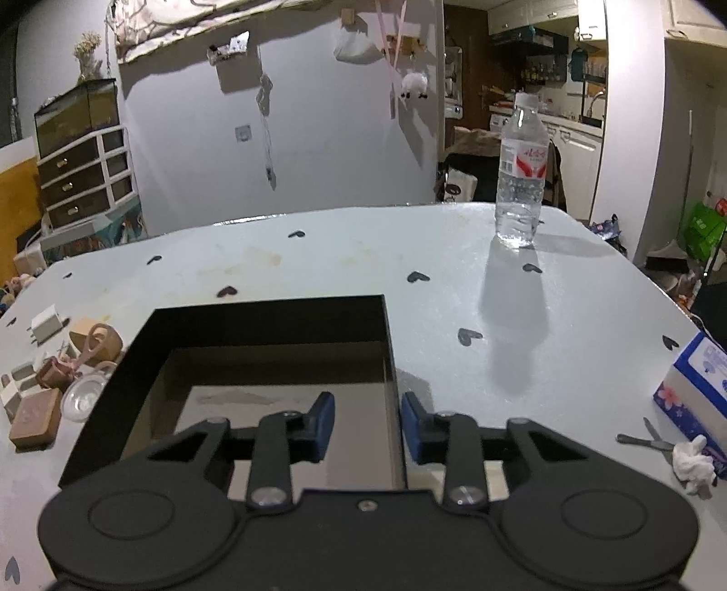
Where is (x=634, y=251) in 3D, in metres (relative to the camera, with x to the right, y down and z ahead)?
(1.309, -0.319, 1.280)

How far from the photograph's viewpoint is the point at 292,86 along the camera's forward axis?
89.5 cm

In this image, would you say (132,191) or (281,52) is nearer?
(281,52)

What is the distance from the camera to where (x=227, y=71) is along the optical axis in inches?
32.48

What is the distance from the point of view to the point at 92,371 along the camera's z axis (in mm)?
278

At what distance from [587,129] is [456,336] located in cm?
198.1

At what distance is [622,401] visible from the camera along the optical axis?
231 millimetres

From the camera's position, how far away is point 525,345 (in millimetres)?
297

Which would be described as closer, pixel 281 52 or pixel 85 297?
pixel 85 297

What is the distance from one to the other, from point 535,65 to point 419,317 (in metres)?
3.326

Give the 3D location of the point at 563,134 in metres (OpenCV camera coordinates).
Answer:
(1.238, -1.161, 1.690)

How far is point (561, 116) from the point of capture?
2077 millimetres

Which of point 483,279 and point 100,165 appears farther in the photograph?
point 100,165

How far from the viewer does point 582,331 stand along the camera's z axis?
30.8 centimetres

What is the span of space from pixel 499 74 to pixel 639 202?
2.167 meters

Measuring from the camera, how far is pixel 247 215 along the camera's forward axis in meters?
1.137

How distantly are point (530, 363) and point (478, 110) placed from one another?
126.08 inches

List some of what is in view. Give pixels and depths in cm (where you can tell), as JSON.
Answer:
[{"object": "water bottle", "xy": [520, 171]}, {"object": "blue tissue box", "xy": [700, 387]}, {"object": "open black box", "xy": [273, 314], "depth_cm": 26.0}]
